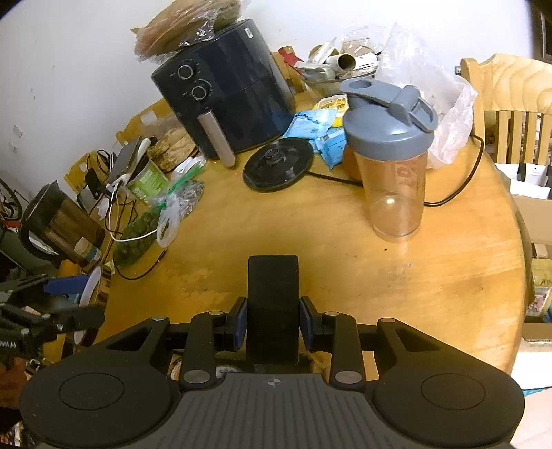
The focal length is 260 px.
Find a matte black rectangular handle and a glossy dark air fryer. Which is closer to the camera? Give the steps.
Matte black rectangular handle: at (273, 307), depth ≈ 13.4 cm
Glossy dark air fryer: at (224, 90), depth ≈ 45.6 cm
Compare the depths: 13.4 < 45.6
Answer: matte black rectangular handle
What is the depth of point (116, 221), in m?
0.707
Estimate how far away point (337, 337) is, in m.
0.080
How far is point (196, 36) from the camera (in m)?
0.353
